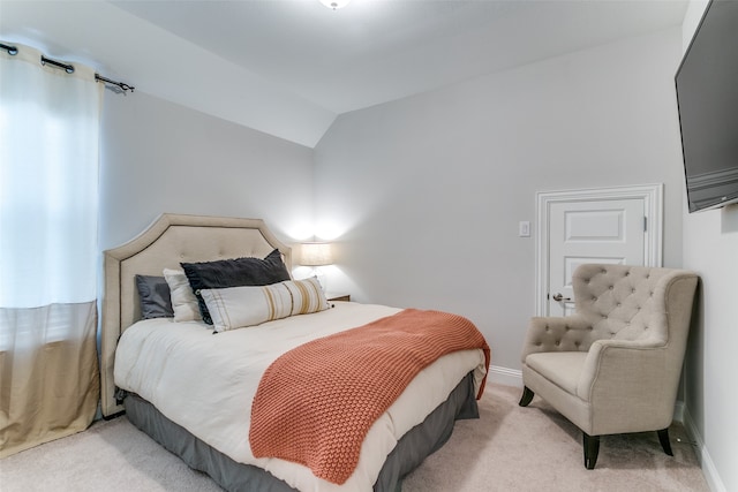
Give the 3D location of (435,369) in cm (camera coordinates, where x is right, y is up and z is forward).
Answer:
(34, -63, 184)

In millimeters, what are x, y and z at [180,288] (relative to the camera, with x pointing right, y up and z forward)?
(-1281, -290, 2434)

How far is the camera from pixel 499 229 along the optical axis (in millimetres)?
3027

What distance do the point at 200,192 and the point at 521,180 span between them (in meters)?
2.70

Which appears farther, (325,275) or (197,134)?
(325,275)

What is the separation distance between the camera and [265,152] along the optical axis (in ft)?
12.0

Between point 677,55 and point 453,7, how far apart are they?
61.3 inches

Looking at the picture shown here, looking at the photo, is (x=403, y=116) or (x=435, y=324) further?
(x=403, y=116)

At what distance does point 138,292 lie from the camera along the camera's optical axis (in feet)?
8.21

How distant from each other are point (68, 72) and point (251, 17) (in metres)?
1.16

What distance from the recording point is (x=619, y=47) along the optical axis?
2.54 metres

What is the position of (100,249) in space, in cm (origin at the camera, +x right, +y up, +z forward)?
(-183, -2, 245)

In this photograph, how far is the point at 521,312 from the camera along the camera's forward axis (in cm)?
293

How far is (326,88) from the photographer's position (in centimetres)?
333

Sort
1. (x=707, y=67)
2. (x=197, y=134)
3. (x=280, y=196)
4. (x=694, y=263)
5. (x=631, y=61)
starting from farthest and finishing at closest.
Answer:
(x=280, y=196)
(x=197, y=134)
(x=631, y=61)
(x=694, y=263)
(x=707, y=67)

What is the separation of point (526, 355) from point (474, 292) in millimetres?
772

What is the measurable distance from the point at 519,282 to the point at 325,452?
2261mm

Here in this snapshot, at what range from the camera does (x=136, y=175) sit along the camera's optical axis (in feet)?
8.69

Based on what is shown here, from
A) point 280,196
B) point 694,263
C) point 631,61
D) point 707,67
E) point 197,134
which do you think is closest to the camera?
point 707,67

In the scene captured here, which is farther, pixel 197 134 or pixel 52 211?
pixel 197 134

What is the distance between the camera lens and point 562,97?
2.76 m

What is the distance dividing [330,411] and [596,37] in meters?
2.96

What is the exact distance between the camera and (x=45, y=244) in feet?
6.90
